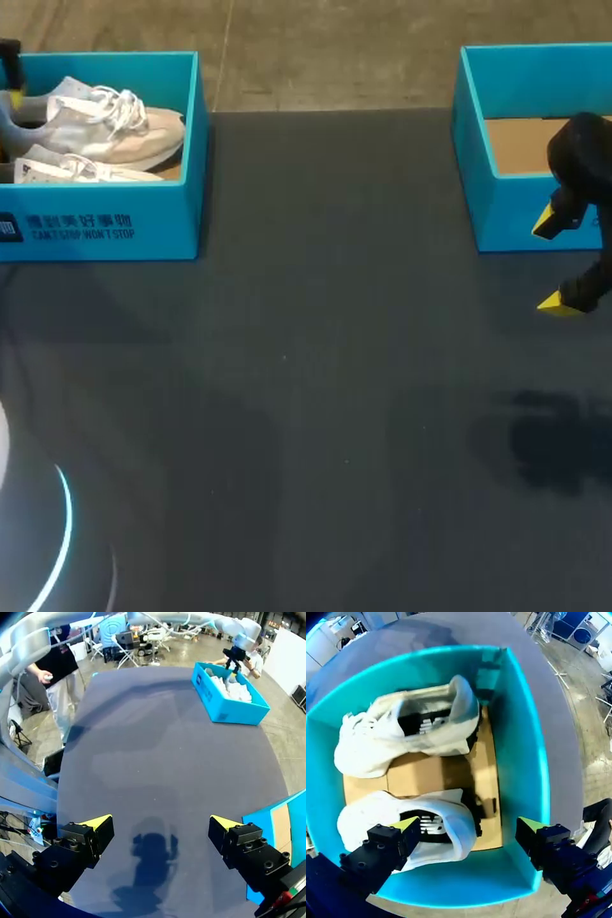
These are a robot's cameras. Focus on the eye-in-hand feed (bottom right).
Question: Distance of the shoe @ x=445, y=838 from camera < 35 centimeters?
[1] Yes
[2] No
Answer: 1

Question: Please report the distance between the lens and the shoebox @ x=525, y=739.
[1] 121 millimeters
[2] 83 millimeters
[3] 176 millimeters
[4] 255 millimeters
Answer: 1

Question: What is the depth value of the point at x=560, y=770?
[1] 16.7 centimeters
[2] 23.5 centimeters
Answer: 2

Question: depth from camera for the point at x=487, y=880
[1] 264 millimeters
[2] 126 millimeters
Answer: 2

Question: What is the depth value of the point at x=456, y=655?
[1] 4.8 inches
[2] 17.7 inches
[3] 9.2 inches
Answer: 1

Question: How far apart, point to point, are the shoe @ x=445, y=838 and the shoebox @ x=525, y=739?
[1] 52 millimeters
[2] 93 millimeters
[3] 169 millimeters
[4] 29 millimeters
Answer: 3

